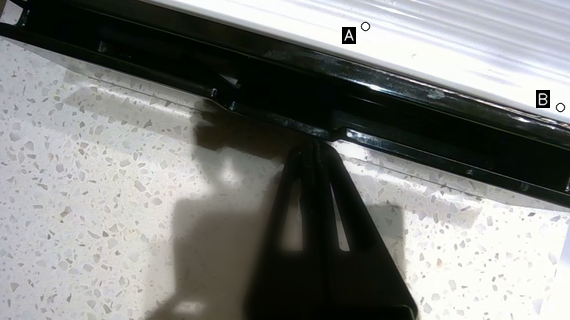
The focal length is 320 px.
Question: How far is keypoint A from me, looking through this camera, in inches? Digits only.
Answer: 3.9

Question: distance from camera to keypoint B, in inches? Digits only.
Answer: 3.8

